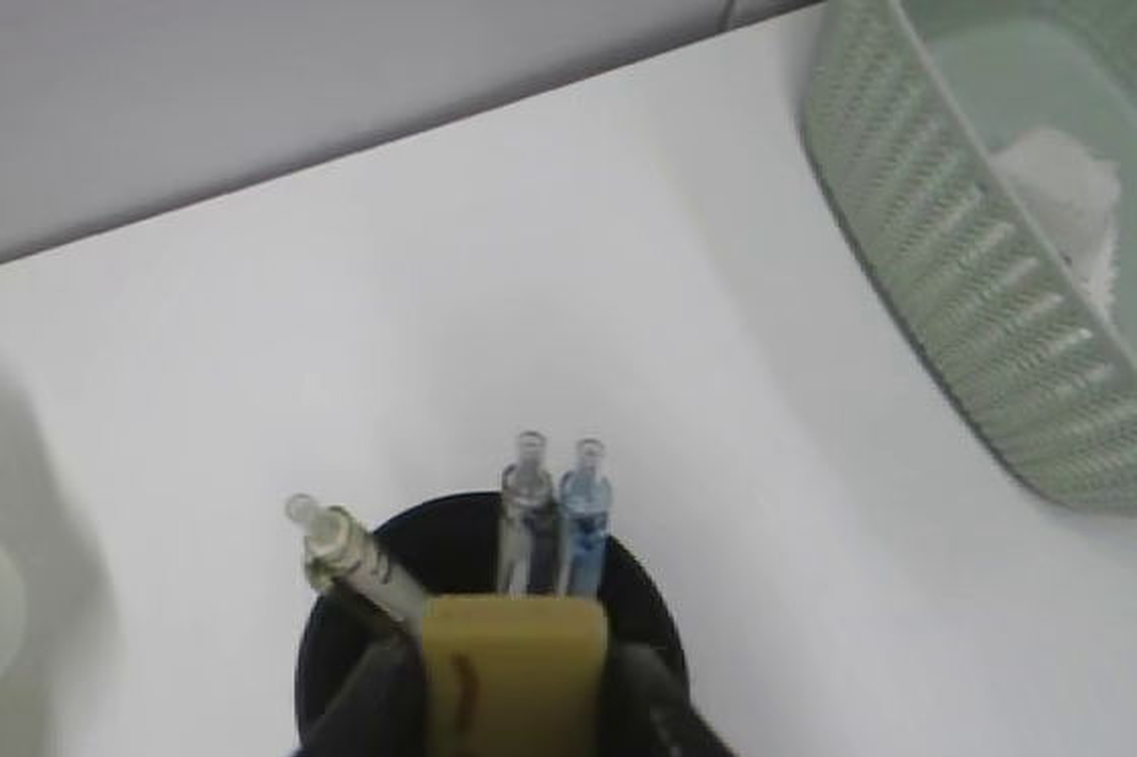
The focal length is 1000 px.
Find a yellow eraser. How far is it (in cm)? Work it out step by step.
Location: (512, 664)
Endpoints: (428, 749), (594, 750)
Apparent size = sqrt((594 - 428)^2 + (750 - 749)^2) = 166 px
Real size: about 1.8 cm
Depth = focal length * real size / apparent size = 1000 * 1.8 / 166 = 10.8 cm
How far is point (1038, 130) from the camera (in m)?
0.336
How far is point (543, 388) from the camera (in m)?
0.335
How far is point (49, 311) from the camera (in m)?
0.332
